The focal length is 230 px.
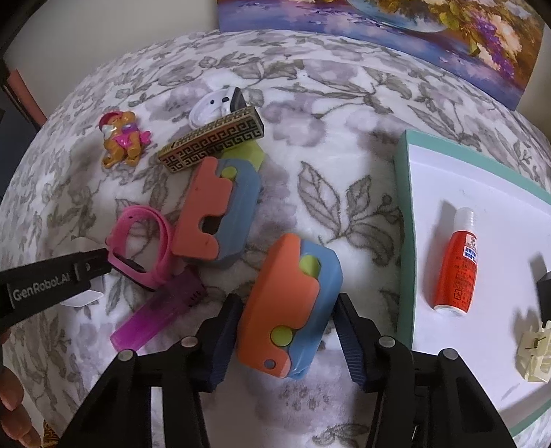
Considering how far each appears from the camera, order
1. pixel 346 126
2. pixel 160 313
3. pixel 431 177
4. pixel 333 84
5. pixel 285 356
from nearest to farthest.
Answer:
pixel 285 356 → pixel 160 313 → pixel 431 177 → pixel 346 126 → pixel 333 84

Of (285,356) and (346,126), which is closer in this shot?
(285,356)

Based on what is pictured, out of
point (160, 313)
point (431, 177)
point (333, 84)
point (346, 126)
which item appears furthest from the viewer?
point (333, 84)

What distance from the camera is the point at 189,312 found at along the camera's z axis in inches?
4.79

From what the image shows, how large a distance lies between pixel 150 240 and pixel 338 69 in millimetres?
248

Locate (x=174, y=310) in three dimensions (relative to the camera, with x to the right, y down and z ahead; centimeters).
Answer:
(-5.9, 4.9, 11.4)

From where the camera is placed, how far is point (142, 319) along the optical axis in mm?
112

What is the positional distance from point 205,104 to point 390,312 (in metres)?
0.220

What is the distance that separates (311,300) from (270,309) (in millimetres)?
20

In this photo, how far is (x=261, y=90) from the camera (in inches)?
7.75

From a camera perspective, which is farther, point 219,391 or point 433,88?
point 433,88

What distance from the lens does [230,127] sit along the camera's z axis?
137mm

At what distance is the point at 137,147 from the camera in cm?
16.2

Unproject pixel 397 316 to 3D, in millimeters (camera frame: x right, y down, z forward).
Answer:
(72, 54, 111)

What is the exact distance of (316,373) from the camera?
0.103m

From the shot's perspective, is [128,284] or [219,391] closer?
[219,391]

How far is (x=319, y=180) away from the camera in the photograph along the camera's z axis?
15.1cm

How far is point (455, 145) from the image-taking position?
12.3cm

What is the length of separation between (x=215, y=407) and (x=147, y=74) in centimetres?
42.8

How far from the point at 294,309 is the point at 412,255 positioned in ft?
0.213

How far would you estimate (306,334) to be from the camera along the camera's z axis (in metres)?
0.096

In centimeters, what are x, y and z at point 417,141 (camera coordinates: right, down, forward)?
(10.2, -6.2, 13.3)

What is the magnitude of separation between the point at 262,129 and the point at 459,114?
0.797 feet
